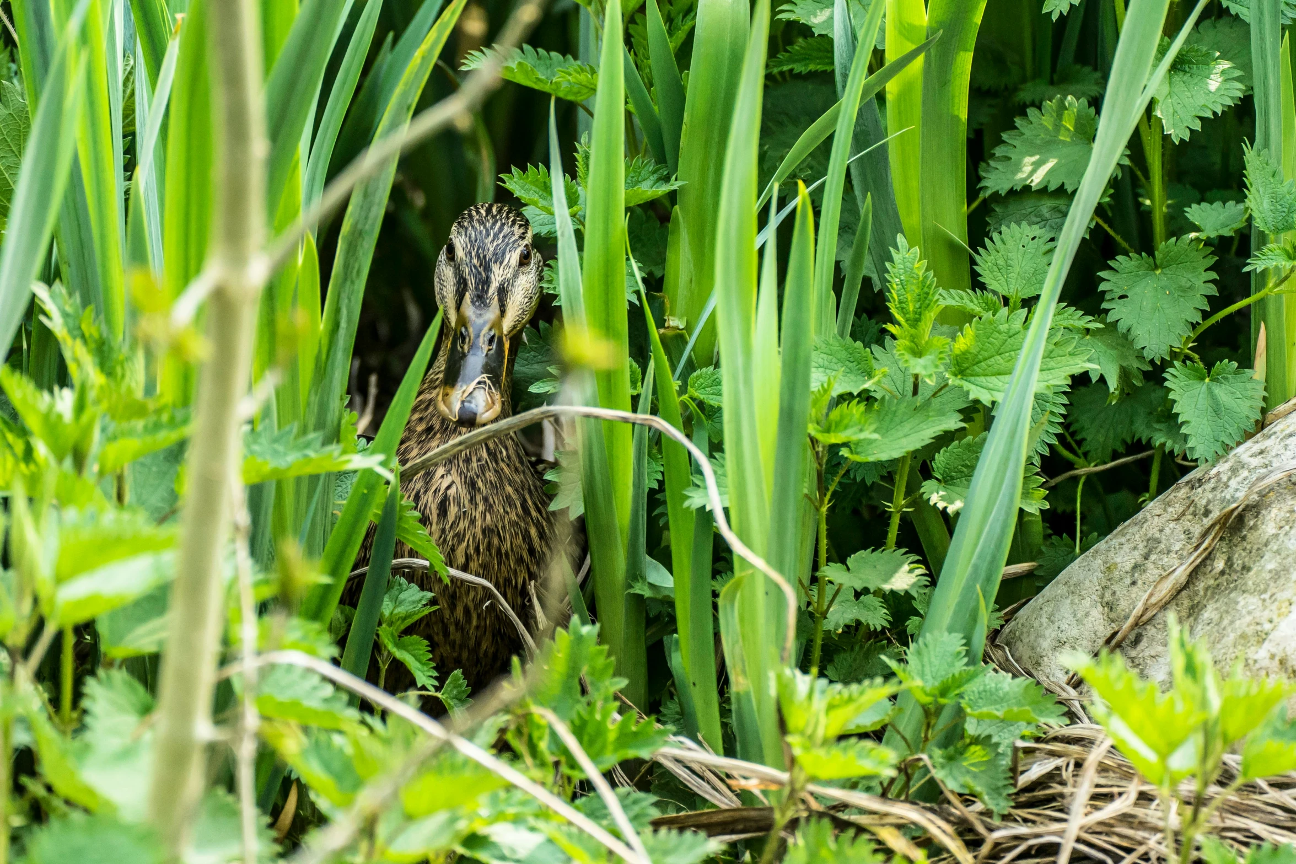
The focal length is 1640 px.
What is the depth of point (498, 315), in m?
1.120
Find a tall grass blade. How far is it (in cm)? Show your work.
Location: (367, 488)
Opposite edges: (315, 618), (440, 312)
Apparent span = √((440 - 315)² + (618 - 312)²) = 331 px
Real span ≈ 16.1 cm
Depth = focal length · real span / apparent span = 1640 · 16.1 / 331 = 79.8 cm
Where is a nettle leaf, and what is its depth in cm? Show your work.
Location: (1002, 353)
Opposite edges: (950, 358), (1089, 353)
Apparent span = √((1089 - 950)² + (358 - 353)²) = 139 px
Real span ≈ 7.4 cm
Depth = focal length · real span / apparent span = 1640 · 7.4 / 139 = 87.3 cm
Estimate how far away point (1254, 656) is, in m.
0.862
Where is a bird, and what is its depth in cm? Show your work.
Location: (484, 476)
Opposite edges: (468, 685), (488, 204)
Apparent span = √((488 - 468)² + (685 - 204)²) = 481 px
Real span ≈ 32.1 cm
Depth = focal length · real span / apparent span = 1640 · 32.1 / 481 = 109.4 cm
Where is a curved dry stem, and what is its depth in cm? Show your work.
Location: (641, 421)
Opposite edges: (474, 429), (793, 592)
Apparent span = √((793 - 474)² + (592 - 429)²) = 358 px
Real span ≈ 17.1 cm
Depth = focal length · real span / apparent span = 1640 · 17.1 / 358 = 78.3 cm
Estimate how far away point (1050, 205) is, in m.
1.019
